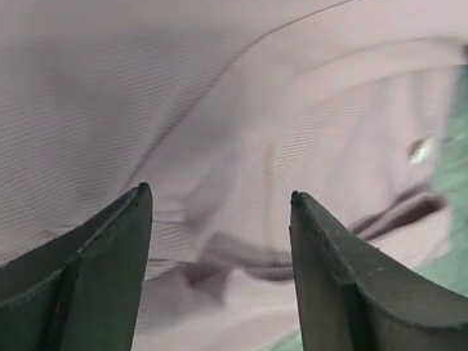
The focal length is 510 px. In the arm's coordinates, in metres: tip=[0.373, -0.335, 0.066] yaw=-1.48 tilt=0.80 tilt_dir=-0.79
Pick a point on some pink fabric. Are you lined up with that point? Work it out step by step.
Pink fabric: pixel (87, 72)
Spot straight below the gripper: (143, 147)
Error right in the image ~ -0.017 m
Error up in the image ~ 0.031 m
Image right, in the arm's axes = (cos(yaw), sin(yaw)) = (cos(-1.48), sin(-1.48)) = (0.091, -0.996)
Image up, in the arm's axes = (-sin(yaw), cos(yaw)) = (0.996, 0.091)
Move = error right * image right + error up * image up = -0.017 * (0.091, -0.996) + 0.031 * (0.996, 0.091) = (0.029, 0.020) m
Goal = tip + move = (0.373, -0.335) + (0.029, 0.020) = (0.402, -0.315) m
Distance to move = sqrt(0.029**2 + 0.020**2) = 0.035 m
Lined up (within 0.02 m)? 0.035 >= 0.02, so no
